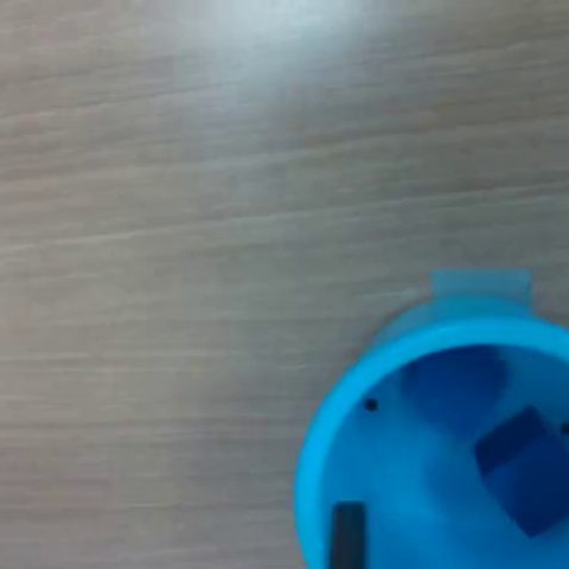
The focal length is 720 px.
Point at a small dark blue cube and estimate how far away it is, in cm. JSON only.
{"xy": [531, 474], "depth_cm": 22.4}
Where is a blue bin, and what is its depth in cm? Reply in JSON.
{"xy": [389, 445], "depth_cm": 25.6}
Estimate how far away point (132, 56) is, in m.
0.243
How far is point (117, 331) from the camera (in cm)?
26.2
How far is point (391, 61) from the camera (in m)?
0.238
